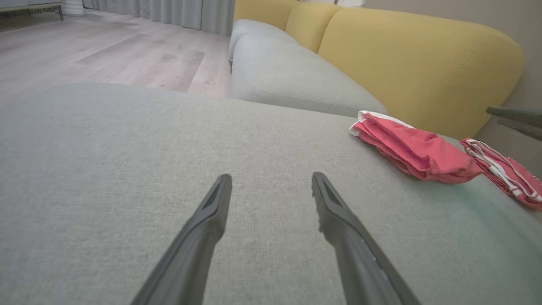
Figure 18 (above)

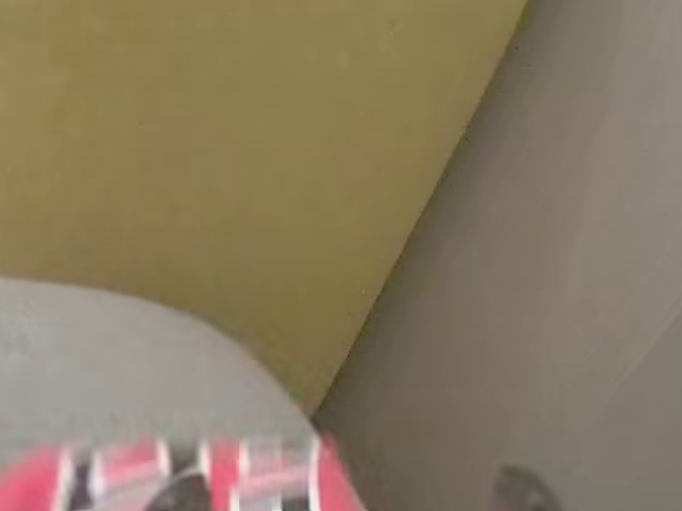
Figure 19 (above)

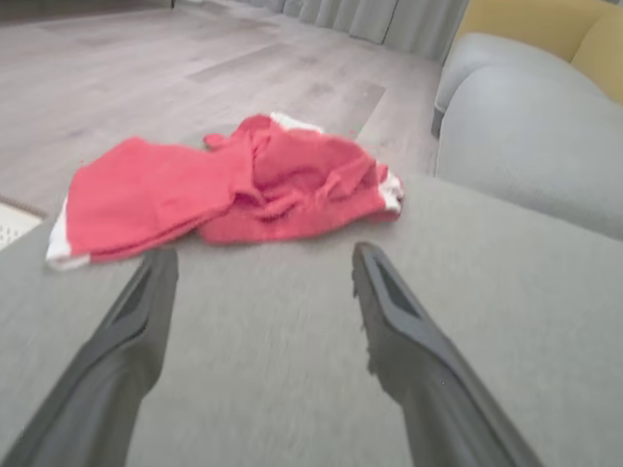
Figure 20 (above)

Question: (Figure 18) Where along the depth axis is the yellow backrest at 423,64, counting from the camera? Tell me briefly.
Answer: It's about 71.2cm away.

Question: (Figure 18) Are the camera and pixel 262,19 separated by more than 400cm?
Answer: No.

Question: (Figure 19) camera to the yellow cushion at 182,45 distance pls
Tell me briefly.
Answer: Depth: 39.2cm.

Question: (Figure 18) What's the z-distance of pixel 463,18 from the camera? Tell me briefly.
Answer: It's 86.4cm away.

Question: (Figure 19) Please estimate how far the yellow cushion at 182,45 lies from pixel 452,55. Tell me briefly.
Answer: ~15.1cm

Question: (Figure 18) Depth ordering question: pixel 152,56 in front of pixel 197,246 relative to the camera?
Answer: No.

